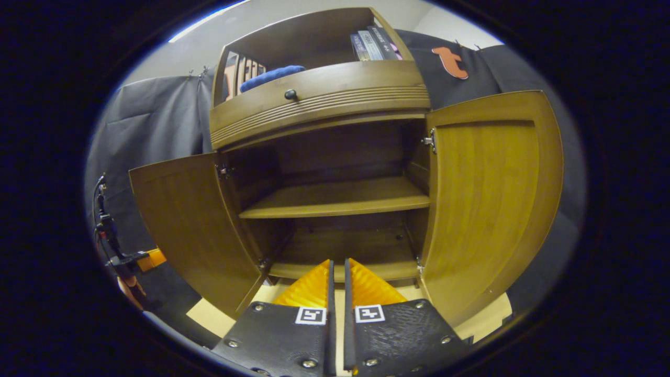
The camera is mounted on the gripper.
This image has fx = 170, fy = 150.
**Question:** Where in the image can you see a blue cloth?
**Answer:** 269,77

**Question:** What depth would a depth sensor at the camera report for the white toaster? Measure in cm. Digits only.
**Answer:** white toaster not visible

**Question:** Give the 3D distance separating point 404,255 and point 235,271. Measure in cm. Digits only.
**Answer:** 55.7

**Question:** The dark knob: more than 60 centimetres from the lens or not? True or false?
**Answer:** false

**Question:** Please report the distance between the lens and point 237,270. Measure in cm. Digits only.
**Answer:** 38.0

